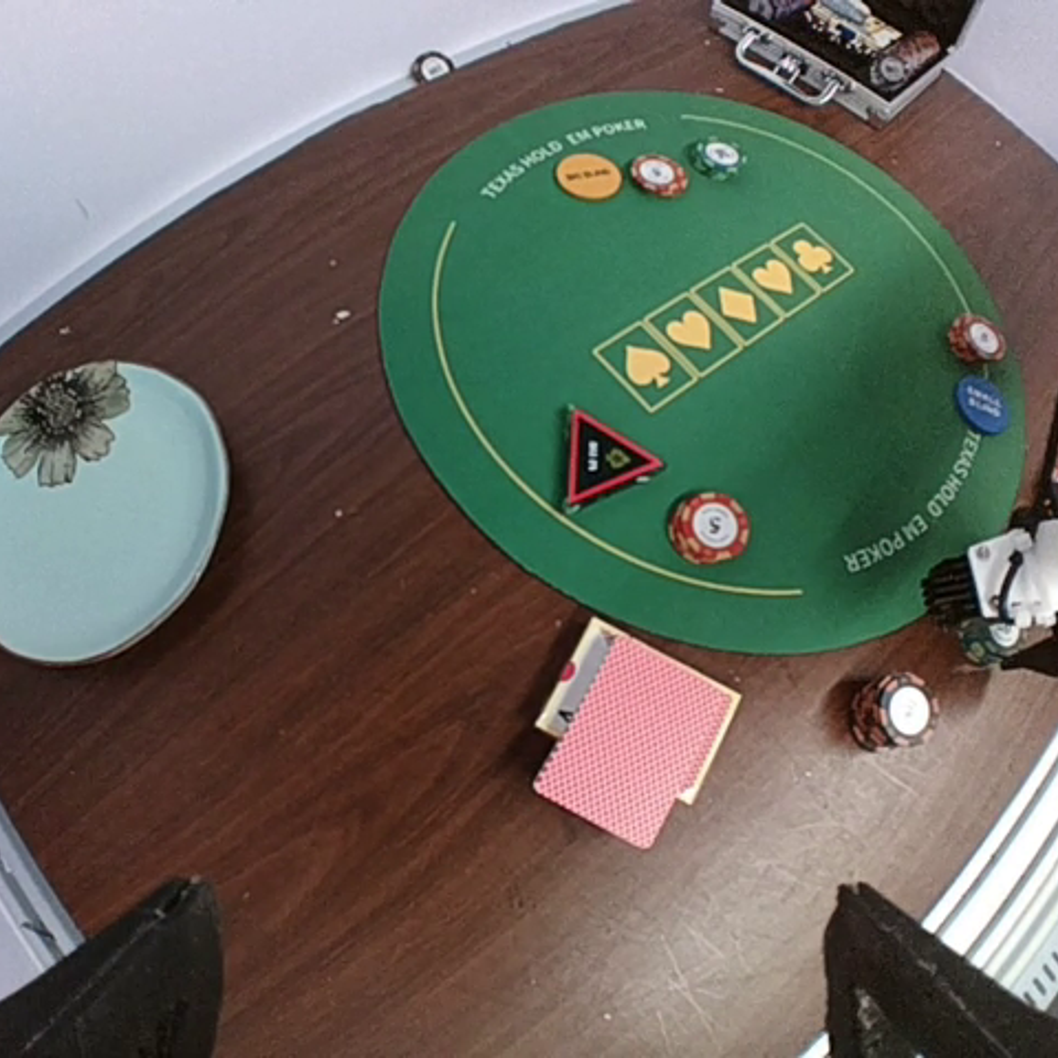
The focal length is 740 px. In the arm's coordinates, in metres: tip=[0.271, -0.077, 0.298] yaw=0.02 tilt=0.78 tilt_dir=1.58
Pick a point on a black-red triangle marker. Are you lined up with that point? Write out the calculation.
Black-red triangle marker: at (607, 461)
Where the gripper would land if lowered straight down: (506, 846)
Error right in the image ≈ 0.056 m
Error up in the image ≈ 0.213 m
Image right, in the arm's axes = (cos(yaw), sin(yaw)) = (cos(0.02), sin(0.02)) = (1.000, 0.020)
Image up, in the arm's axes = (-sin(yaw), cos(yaw)) = (-0.020, 1.000)
Move = error right · image right + error up · image up = 0.056 · (1.000, 0.020) + 0.213 · (-0.020, 1.000) = (0.052, 0.214) m
Goal = tip + move = (0.271, -0.077) + (0.052, 0.214) = (0.323, 0.137) m
Distance to move = √(0.052² + 0.214²) = 0.220 m
Lined up (within 0.02 m)? 0.220 ≥ 0.02, so no
